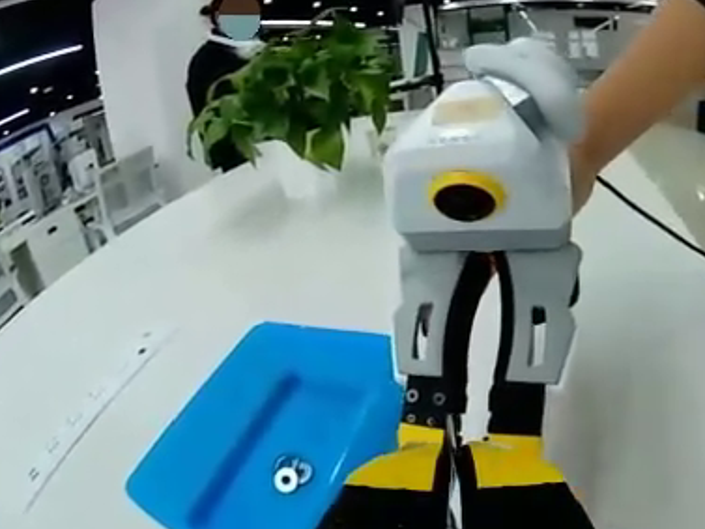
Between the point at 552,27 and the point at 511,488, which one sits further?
the point at 552,27

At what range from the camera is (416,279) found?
18.1cm

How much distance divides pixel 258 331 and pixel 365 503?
8.73 inches

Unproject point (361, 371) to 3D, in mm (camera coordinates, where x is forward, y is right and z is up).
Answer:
(262, 5, -72)

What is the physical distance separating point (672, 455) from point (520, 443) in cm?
12.3

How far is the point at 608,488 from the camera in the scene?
0.153 m

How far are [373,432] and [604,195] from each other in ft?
1.607

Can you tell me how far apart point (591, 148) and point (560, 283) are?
0.098 meters

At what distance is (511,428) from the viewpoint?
5.21 inches

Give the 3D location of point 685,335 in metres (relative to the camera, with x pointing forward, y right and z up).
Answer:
(0.221, 0.252, -0.057)

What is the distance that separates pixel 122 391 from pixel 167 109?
2936mm

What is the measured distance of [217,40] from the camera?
4.158 feet

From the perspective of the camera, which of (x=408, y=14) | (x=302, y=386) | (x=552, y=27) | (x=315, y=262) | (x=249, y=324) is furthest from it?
(x=552, y=27)

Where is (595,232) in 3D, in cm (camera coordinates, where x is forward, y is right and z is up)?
(39.6, 28.0, 3.9)

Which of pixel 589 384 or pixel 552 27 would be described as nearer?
pixel 589 384

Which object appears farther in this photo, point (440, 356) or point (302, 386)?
point (302, 386)

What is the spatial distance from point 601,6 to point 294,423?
6.171m

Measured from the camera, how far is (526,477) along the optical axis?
0.249ft

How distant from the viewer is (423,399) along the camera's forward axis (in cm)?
15.7

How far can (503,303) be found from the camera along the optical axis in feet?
0.526

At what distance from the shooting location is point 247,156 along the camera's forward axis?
684mm

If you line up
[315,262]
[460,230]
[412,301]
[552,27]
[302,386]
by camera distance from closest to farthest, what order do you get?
[460,230] → [412,301] → [302,386] → [315,262] → [552,27]

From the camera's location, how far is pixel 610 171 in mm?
568
